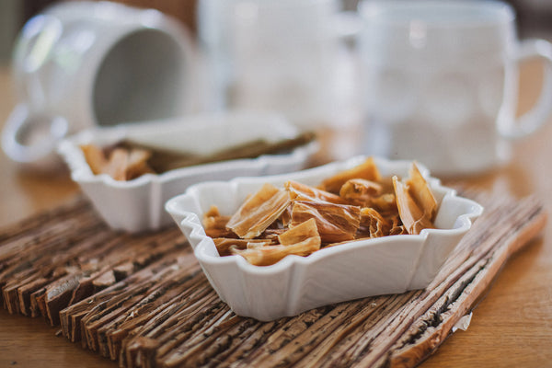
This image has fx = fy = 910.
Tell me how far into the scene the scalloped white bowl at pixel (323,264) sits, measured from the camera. 47.9cm
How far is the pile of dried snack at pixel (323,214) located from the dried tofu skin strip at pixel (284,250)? 4.3cm
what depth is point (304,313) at 49.8cm
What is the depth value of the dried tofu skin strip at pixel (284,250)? 48.3cm
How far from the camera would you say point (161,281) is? 54.1cm
